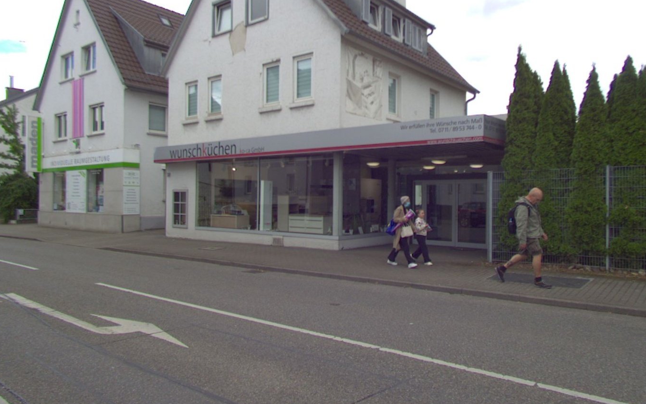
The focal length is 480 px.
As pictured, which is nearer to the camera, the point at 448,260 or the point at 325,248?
the point at 448,260

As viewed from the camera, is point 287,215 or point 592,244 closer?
point 592,244

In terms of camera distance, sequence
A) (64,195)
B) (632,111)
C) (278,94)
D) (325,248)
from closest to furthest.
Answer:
(632,111) < (325,248) < (278,94) < (64,195)

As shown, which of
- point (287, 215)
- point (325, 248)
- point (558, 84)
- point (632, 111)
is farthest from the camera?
point (287, 215)

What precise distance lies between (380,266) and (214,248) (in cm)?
620

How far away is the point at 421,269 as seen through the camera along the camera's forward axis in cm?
1023

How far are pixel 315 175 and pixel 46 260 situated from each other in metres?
11.1

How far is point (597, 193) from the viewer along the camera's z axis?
9533 mm

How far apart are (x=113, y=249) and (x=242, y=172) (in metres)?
6.25

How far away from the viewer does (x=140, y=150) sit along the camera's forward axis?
22.8 meters

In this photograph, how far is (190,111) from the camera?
19035mm

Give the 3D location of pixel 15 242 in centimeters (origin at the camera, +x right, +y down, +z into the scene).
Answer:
(-1152, 146, 1826)

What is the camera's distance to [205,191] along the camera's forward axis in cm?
1873

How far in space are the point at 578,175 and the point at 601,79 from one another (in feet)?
6.54

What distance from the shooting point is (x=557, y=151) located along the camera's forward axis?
10196mm

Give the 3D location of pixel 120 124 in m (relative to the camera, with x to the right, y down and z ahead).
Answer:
(-9.32, -3.47, 22.27)

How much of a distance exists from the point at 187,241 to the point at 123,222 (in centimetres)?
691

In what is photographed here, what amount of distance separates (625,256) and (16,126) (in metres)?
42.7

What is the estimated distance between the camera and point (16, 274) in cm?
975

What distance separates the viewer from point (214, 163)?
19.1 metres

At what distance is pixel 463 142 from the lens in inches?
477

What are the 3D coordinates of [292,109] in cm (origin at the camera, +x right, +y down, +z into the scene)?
(-98, -288, 1518)

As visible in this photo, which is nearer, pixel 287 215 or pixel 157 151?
pixel 287 215
